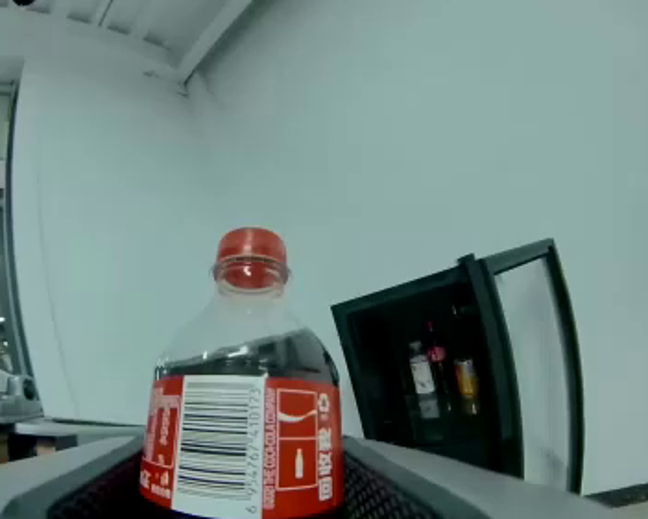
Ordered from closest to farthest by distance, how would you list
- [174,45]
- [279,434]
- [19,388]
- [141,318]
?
[279,434]
[19,388]
[141,318]
[174,45]

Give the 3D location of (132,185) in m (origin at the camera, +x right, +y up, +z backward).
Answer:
(-0.822, 0.355, -1.030)

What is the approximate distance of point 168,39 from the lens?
1459mm

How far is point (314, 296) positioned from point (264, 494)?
116.2cm

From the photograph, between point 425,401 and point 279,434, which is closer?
point 279,434

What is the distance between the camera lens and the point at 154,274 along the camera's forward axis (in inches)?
37.79

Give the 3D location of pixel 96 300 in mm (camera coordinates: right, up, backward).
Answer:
(-767, -126, -740)

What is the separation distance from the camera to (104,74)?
1125 millimetres

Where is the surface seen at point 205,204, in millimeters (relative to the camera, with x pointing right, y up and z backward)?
(-591, 298, -1339)

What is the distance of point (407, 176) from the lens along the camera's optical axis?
1083 mm

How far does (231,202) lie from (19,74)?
1.315m

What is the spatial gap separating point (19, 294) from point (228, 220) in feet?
3.375

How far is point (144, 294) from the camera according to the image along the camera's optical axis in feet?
2.943

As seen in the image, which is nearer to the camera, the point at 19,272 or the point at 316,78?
the point at 19,272

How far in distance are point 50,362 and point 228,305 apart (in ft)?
3.051

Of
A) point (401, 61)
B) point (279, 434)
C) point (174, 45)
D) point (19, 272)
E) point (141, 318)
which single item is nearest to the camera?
point (279, 434)

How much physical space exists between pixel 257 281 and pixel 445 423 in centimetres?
101.3

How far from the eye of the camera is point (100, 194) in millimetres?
891

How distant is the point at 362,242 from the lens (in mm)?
1148

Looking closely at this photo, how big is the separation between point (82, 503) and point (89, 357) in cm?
94.7

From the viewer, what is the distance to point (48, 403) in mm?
485

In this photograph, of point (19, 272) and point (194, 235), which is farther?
point (194, 235)

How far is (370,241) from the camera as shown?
113.7cm
